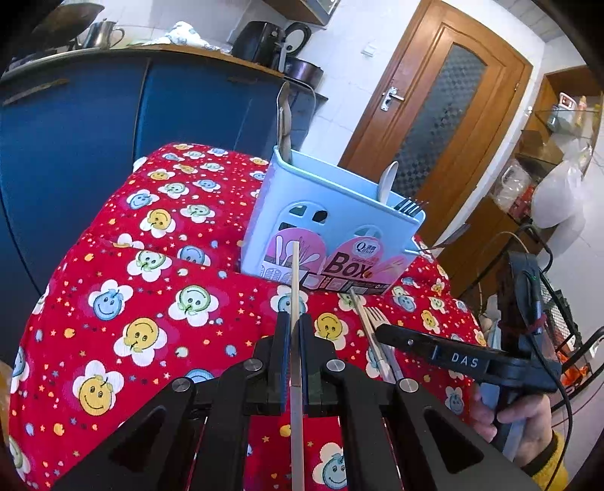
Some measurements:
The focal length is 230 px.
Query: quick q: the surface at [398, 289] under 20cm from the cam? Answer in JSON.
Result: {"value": false}
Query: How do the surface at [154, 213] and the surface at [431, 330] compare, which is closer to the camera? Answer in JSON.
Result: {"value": "surface at [154, 213]"}
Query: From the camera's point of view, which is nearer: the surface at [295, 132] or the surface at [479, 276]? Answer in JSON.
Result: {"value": "surface at [479, 276]"}
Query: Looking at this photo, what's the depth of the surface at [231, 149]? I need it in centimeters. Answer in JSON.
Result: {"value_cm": 85.3}
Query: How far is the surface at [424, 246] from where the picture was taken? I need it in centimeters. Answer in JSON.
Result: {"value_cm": 46.0}
